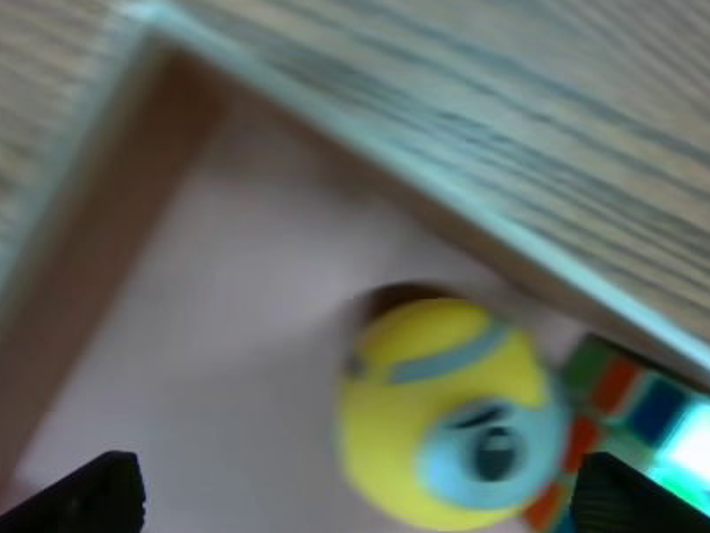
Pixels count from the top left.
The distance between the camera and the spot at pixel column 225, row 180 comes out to 17 cm.
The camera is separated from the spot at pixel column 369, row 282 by 17 cm.
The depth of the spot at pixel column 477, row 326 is 14 cm.
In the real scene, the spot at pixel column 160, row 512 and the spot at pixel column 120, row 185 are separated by 10 cm, point to point.
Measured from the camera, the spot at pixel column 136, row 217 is 16 cm away.
